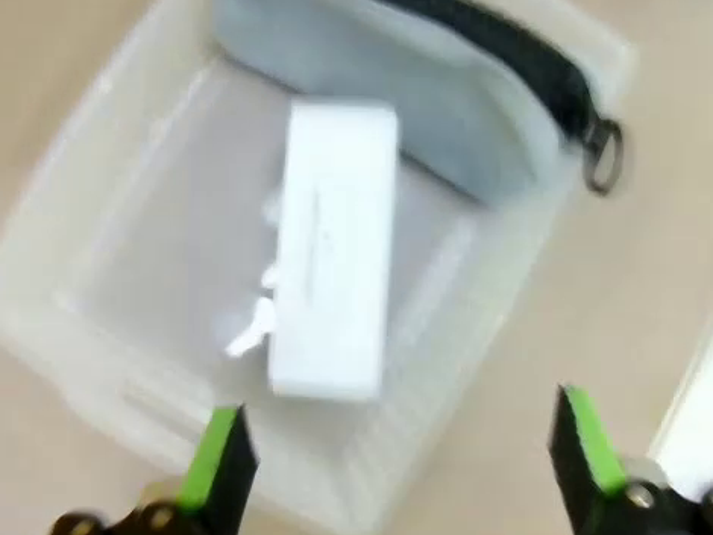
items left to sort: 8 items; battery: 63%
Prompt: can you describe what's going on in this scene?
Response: a gripper with green-tipped fingers is above a translucent plastic bin on a light tan surface. there's a white rectangular object in the bin, and a grey pouch with a black zipper at one end of it.

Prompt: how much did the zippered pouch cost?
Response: i can't tell the price of the pouch from a photo.

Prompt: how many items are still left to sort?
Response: 8 items

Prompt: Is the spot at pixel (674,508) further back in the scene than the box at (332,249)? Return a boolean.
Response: False

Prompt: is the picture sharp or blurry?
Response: pretty blurry

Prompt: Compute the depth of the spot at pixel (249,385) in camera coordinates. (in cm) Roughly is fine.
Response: 30 cm.

